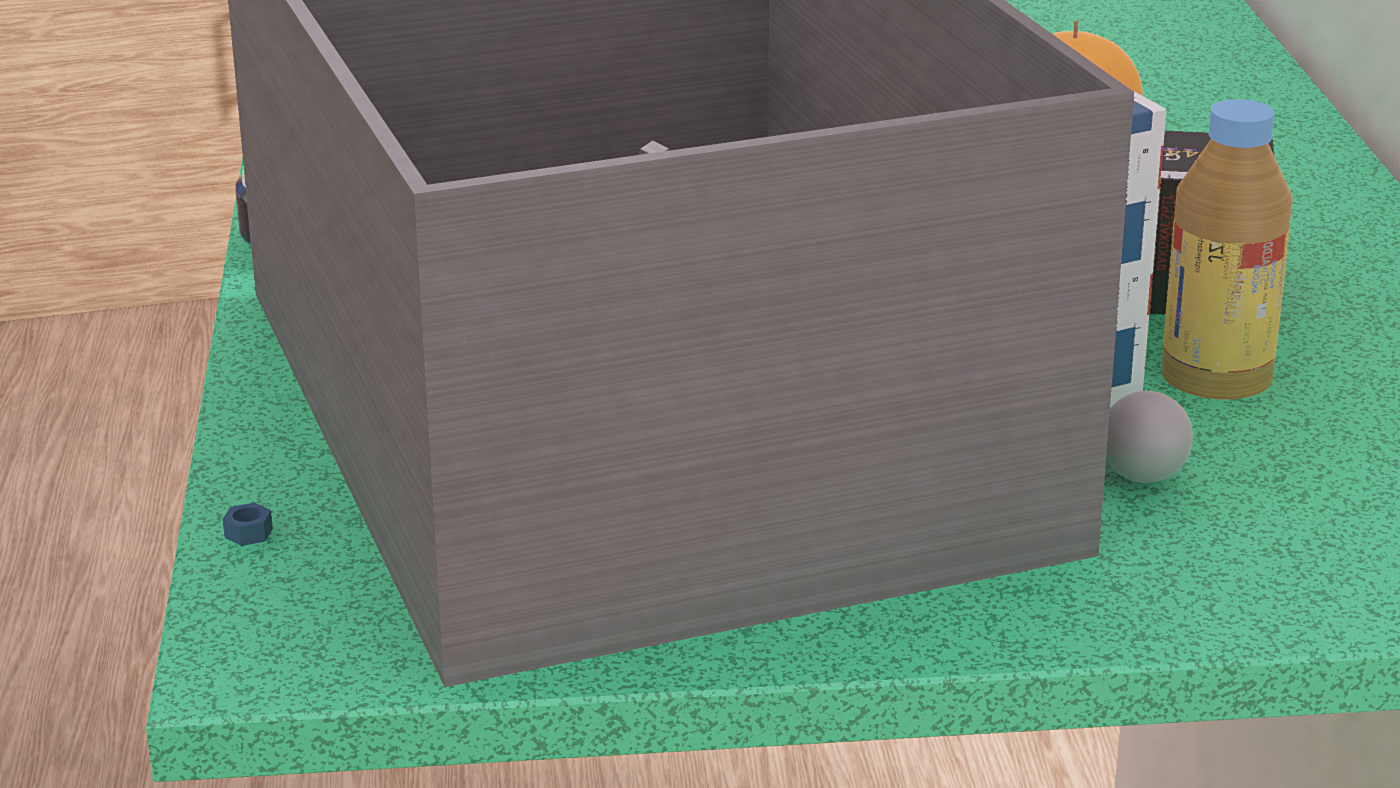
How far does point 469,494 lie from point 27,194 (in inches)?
95.69

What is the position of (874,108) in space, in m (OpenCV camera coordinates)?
(0.088, -0.143, 1.299)

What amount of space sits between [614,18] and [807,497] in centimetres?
40.3

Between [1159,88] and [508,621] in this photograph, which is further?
[1159,88]

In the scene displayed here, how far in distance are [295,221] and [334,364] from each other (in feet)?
0.271

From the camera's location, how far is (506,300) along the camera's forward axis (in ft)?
3.263

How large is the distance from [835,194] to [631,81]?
0.408m

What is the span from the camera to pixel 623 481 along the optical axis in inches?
41.31

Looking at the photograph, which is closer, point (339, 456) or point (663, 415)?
point (663, 415)

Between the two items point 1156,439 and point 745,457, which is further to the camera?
point 1156,439

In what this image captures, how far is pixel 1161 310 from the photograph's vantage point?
53.87 inches

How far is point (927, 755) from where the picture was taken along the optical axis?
2.523 m

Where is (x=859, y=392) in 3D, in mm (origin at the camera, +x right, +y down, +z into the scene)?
(66, -1, 1070)

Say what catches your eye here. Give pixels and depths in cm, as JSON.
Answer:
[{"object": "nut", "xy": [247, 524], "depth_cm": 116.1}, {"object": "bottle", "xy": [1228, 259], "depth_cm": 125.0}]

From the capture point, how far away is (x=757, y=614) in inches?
43.39

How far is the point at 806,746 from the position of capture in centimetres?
253.7

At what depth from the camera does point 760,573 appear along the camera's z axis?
1093mm

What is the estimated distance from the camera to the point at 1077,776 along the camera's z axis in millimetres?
2491
